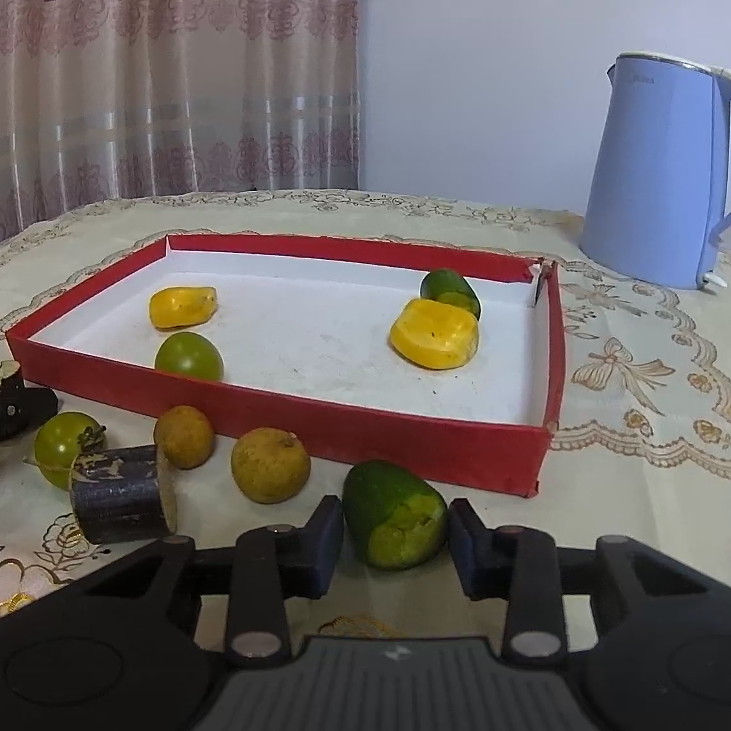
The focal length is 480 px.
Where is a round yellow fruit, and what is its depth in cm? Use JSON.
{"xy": [270, 464], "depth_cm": 16.8}
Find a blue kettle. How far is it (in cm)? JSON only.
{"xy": [657, 202], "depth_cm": 38.0}
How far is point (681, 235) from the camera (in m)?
0.384
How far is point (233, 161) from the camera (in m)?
1.072
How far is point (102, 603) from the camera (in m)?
0.058
